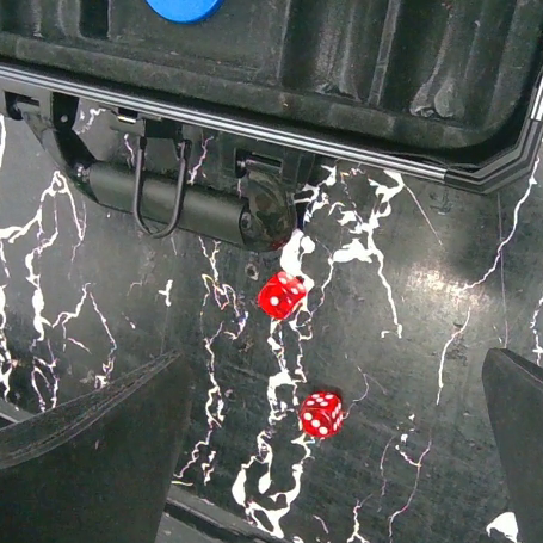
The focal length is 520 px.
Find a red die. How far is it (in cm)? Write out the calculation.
Pixel: (282, 292)
Edge pixels: (267, 313), (294, 278)
Size in the image = √((294 - 267)² + (313 - 278)²) = 44 px
Real size ≈ 2.2 cm
Distance from the camera = focal length × real size / size in the image = 520 × 2.2 / 44 = 26.0 cm
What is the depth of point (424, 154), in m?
0.19
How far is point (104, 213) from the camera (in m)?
0.29
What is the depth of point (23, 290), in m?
0.33
